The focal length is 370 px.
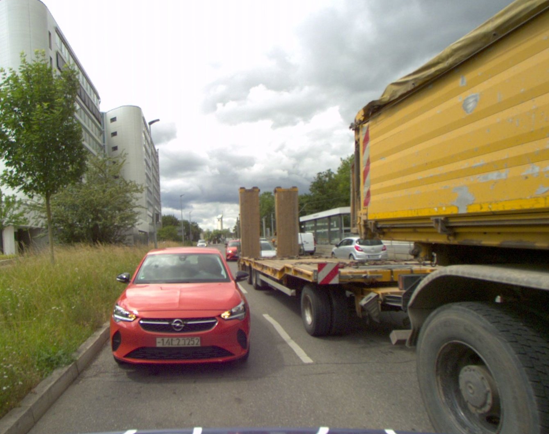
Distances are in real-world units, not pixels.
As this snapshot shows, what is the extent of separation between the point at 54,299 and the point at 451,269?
21.4ft

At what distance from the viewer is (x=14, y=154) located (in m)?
9.12

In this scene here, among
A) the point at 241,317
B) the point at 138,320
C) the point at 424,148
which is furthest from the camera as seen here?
the point at 241,317

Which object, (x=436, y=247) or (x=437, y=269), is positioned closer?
(x=436, y=247)

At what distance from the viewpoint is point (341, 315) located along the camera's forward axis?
5.64m

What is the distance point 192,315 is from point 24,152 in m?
8.63

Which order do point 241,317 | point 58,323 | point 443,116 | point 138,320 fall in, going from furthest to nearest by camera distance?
point 58,323, point 241,317, point 138,320, point 443,116

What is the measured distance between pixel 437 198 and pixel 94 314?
610 cm

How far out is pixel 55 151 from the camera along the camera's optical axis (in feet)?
32.7

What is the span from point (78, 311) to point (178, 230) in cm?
4571

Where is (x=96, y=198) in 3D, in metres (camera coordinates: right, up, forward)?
(-9.64, 1.05, 18.76)

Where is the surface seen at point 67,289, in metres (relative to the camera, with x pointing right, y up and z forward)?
(-4.04, -1.41, 6.60)

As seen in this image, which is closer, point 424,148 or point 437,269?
point 424,148

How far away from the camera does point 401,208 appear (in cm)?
306

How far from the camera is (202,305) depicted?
14.2ft

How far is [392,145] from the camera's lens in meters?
3.21

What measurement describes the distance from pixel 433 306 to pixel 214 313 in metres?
2.28

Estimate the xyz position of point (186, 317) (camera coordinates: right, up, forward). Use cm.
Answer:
(-100, -112, 400)

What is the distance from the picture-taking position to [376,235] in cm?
346

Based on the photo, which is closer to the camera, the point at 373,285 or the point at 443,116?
the point at 443,116

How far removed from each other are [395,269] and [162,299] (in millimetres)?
4368

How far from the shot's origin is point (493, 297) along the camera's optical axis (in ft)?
8.16

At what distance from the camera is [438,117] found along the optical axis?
8.55ft
